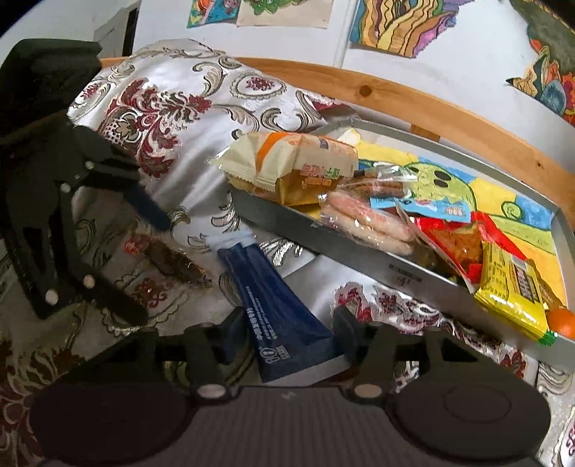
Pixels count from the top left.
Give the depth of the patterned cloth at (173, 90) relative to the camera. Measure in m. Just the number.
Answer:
0.268
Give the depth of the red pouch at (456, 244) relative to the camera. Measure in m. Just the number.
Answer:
0.167
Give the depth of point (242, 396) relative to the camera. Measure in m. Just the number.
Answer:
0.054
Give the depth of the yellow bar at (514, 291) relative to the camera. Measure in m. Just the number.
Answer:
0.110
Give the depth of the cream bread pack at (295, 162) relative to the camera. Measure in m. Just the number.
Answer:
0.178
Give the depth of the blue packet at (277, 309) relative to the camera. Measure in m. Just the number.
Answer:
0.138
